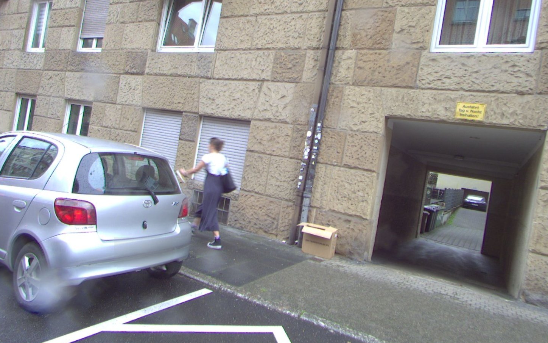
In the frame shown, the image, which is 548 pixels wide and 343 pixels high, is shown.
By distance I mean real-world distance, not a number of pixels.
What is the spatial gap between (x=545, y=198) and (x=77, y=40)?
11.9 meters

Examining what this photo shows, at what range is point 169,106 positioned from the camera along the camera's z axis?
8672 mm

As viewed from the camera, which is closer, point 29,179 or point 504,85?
point 29,179

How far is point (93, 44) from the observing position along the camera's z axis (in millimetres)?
10690

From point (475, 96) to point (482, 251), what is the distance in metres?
9.84

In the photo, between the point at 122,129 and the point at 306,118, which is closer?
the point at 306,118

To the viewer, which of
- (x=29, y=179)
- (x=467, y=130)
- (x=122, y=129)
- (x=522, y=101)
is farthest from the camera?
(x=122, y=129)

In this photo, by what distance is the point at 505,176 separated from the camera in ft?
43.5

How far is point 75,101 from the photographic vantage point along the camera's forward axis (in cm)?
1080

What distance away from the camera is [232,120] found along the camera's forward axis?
7.92 m

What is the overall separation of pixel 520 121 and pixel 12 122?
14223mm

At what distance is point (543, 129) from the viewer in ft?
16.8

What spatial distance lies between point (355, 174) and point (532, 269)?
2.74 metres

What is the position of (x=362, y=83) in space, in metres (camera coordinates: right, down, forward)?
(1.53, -1.45, 6.42)

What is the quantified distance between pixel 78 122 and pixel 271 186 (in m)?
6.78

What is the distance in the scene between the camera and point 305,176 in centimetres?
676

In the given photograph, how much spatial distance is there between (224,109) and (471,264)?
7.95 meters

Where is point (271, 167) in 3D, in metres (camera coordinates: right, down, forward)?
(-0.06, -0.08, 7.22)

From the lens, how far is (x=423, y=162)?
13687mm

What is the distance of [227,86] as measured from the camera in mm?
7860

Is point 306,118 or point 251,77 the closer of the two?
point 306,118

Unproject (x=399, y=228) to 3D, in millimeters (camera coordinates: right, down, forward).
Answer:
(3850, 1673, 11507)

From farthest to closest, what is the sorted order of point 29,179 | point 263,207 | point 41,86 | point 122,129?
point 41,86 > point 122,129 > point 263,207 > point 29,179
